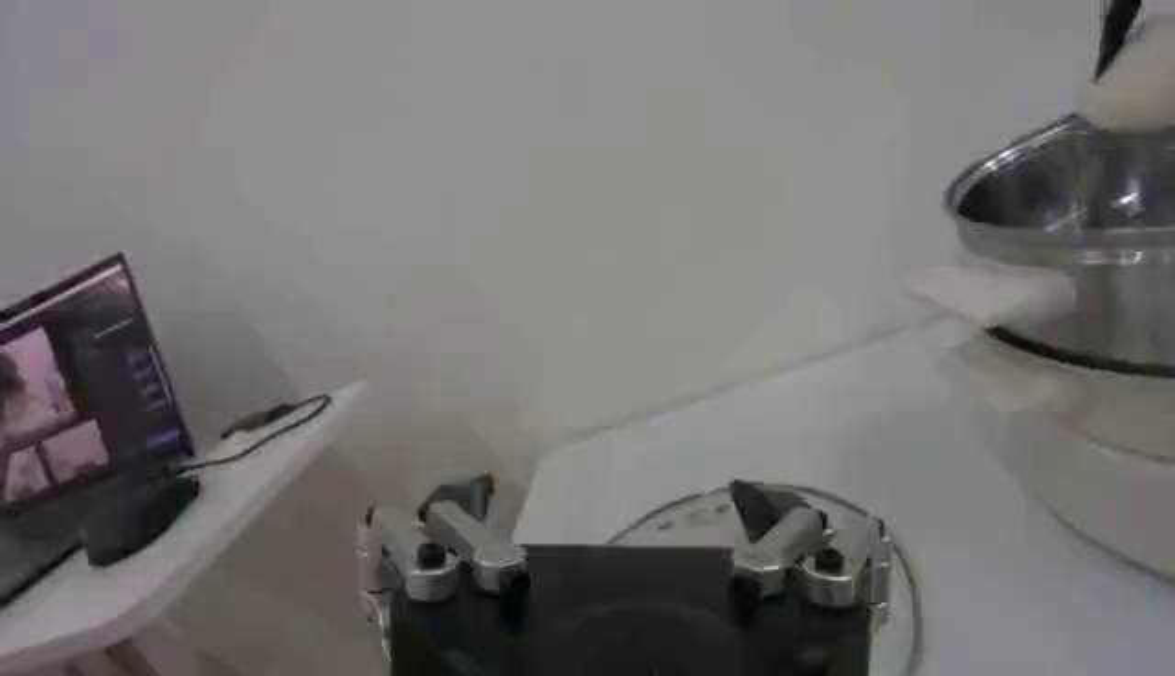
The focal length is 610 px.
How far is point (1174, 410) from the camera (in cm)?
27.7
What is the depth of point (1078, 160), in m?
0.43
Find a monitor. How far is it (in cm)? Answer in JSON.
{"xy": [92, 421], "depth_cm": 74.6}
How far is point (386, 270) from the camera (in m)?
0.77
